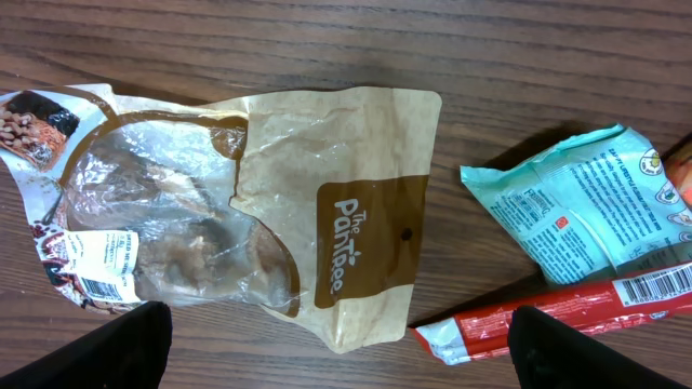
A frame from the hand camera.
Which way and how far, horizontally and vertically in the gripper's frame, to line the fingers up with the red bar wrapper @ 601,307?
Right 13.1 cm, down 5.5 cm.
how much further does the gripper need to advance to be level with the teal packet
About 7.4 cm.
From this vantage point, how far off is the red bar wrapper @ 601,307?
About 17.6 cm.
